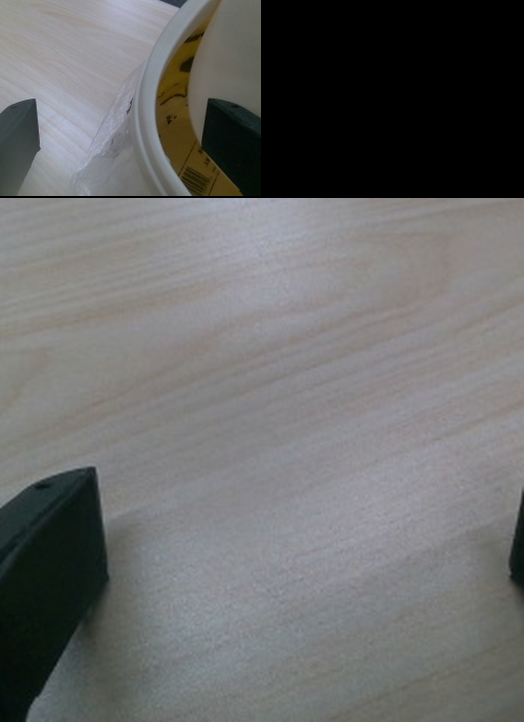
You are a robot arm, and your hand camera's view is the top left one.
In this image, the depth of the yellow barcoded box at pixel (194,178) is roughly 21.6 cm.
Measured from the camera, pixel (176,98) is 20.1 cm away.
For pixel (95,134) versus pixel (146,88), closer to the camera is pixel (146,88).
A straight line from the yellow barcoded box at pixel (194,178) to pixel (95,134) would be 10.2 cm long.
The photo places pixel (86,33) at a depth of 30.5 cm.
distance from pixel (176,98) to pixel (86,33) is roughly 16.8 cm
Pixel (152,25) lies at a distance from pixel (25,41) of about 17.4 cm.
